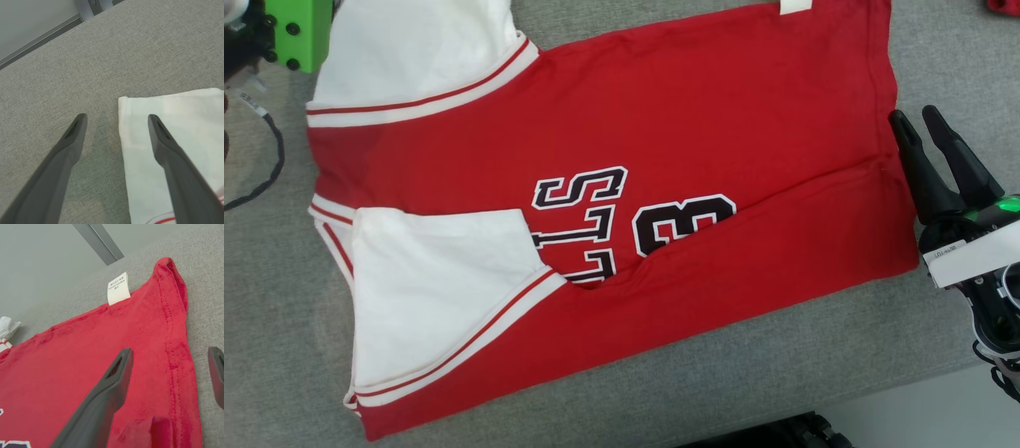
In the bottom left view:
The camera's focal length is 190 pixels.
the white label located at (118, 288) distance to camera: 21 cm
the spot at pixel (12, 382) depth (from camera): 27 cm
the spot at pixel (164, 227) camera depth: 55 cm
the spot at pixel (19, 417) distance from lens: 21 cm
